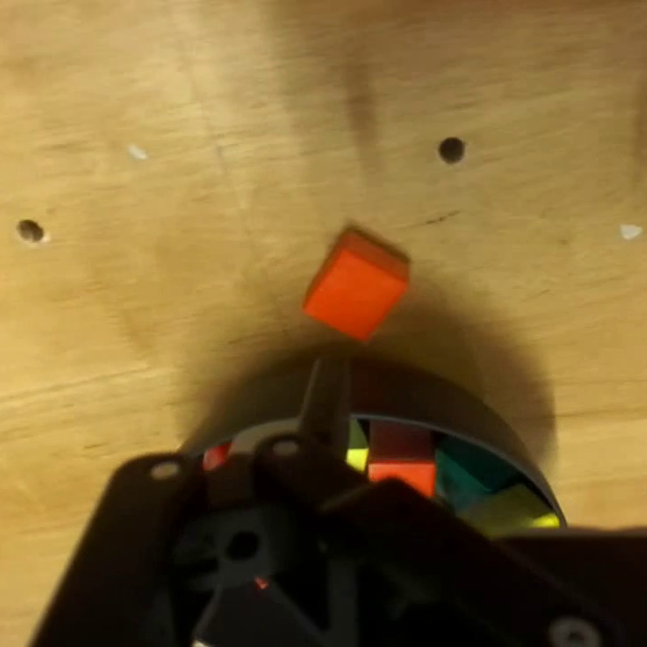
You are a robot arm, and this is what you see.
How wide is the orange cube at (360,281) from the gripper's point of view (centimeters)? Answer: approx. 3.0cm
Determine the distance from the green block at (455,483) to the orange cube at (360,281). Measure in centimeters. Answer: approx. 9.4cm
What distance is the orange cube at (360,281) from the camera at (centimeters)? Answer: approx. 24.2cm
